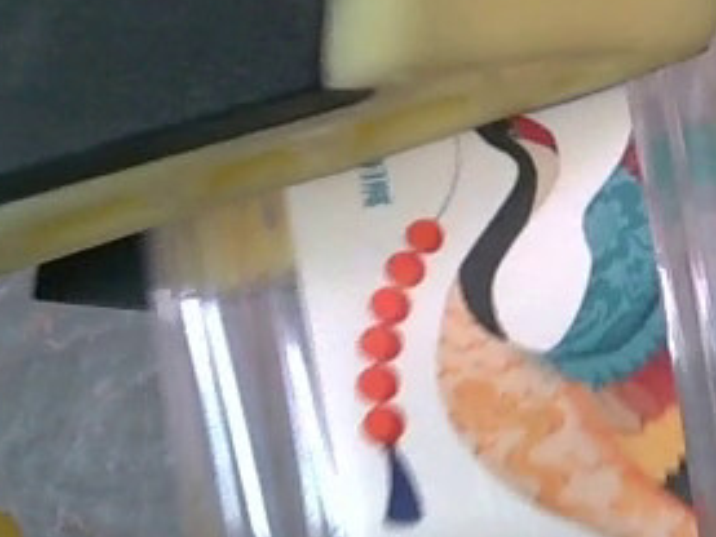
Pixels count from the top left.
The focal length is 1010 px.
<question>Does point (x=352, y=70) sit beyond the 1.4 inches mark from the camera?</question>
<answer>Yes</answer>
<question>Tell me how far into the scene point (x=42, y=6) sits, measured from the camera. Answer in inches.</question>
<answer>Roughly 2.5 inches</answer>
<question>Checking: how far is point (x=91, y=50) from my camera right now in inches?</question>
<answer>Roughly 2.5 inches</answer>
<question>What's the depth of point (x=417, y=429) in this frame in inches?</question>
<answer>Roughly 3.2 inches</answer>
